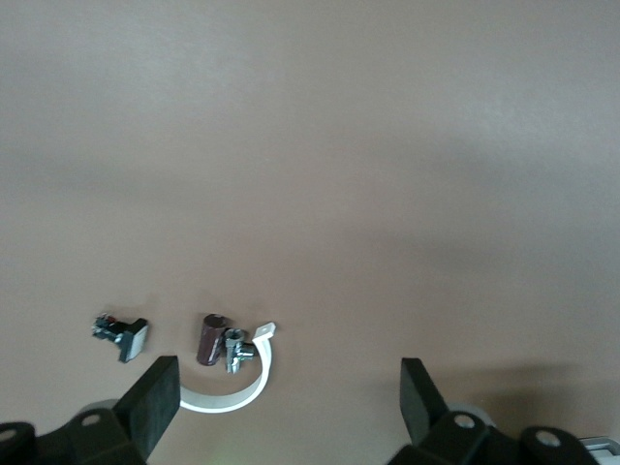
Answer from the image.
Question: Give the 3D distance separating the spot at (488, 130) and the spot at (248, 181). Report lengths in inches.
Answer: 10.6 in.

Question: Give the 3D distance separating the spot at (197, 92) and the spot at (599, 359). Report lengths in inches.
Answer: 24.2 in.

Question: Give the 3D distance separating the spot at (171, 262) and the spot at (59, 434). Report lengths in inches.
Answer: 14.6 in.

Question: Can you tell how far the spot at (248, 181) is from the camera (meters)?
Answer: 0.425 m.

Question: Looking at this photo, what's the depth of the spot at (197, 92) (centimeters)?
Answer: 39.2 cm.

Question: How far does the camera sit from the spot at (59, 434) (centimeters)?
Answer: 10.4 cm.

